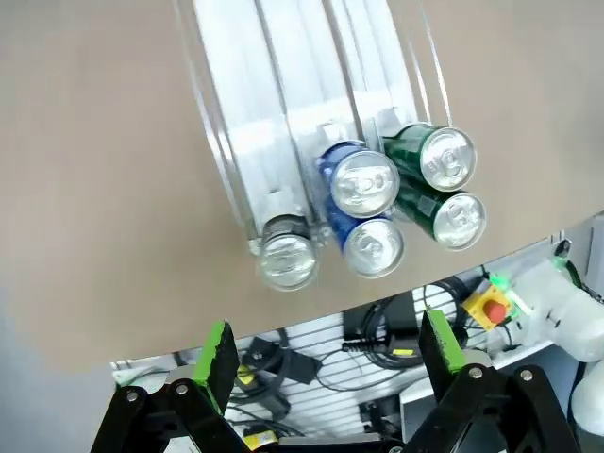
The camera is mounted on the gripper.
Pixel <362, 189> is 14.5 cm above the table.
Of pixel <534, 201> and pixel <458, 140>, pixel <458, 140> is higher.
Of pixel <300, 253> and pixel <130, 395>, pixel <300, 253> is lower.
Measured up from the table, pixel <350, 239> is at 14.4 cm.
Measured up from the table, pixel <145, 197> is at 0.0 cm.
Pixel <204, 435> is 33.1 cm above the table.
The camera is 39.2 cm above the table.
